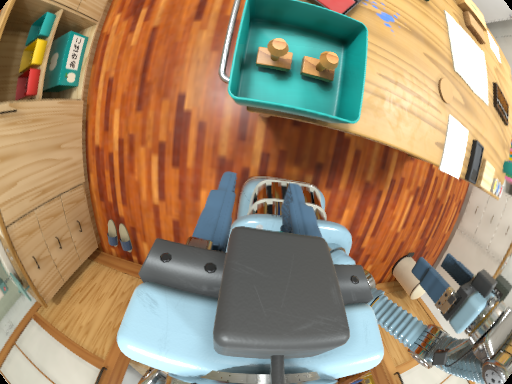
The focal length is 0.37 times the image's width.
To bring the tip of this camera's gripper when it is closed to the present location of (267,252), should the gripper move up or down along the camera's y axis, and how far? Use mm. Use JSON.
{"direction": "down", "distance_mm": 16}

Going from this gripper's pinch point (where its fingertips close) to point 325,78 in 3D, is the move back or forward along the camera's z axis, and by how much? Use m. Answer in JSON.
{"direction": "forward", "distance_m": 0.062}

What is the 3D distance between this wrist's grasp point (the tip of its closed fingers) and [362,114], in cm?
23.3

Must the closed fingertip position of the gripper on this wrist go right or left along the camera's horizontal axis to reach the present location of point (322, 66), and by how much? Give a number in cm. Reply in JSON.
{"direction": "right", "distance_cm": 7.9}

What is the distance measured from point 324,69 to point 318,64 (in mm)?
10

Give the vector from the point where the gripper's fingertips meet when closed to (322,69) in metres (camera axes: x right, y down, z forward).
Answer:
(0.085, -0.162, 0.045)

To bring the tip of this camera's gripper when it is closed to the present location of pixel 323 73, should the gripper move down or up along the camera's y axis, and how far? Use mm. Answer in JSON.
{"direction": "up", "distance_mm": 166}

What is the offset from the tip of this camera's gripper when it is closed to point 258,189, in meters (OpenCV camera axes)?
(0.008, -0.011, 0.705)

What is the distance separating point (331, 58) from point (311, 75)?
5.3 centimetres

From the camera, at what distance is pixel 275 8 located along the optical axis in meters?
0.165

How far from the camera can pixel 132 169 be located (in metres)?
1.001

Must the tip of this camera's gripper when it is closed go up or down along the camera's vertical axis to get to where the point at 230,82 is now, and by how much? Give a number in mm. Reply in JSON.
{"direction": "up", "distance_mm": 119}

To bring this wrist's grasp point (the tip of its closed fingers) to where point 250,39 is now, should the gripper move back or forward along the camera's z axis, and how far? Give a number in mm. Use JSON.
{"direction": "forward", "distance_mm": 56}

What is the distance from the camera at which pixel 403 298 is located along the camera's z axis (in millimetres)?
1179

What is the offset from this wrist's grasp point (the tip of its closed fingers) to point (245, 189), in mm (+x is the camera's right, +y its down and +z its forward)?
(-54, -12, 755)

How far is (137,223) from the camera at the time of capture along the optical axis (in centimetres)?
113.1

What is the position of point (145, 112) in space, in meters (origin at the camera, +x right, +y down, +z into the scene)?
(-0.633, -0.455, 0.889)

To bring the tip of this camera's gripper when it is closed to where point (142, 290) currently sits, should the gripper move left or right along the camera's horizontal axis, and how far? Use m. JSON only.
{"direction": "left", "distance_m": 0.041}

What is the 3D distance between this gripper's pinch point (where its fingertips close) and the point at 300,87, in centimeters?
18.4
